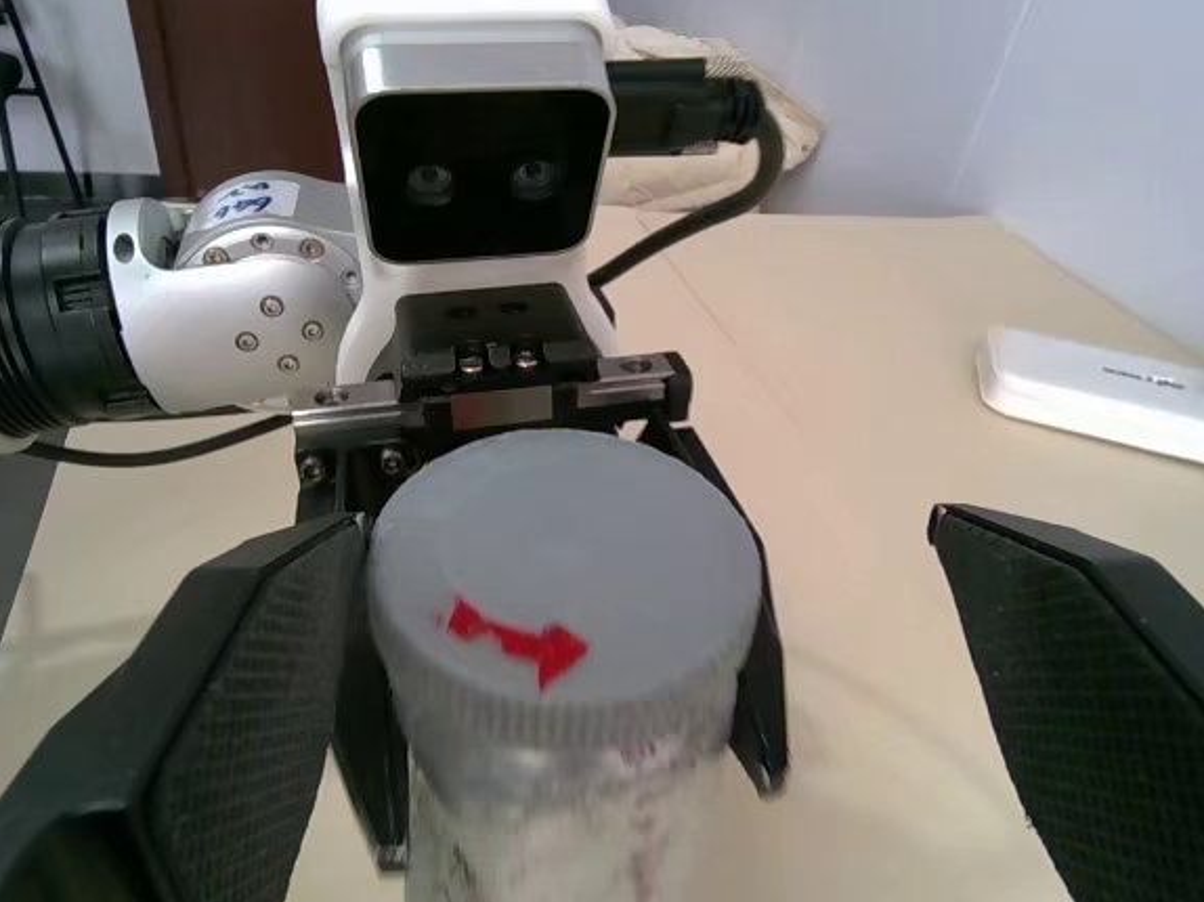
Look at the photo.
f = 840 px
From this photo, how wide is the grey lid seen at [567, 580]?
47 mm
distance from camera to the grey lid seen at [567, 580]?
98 mm
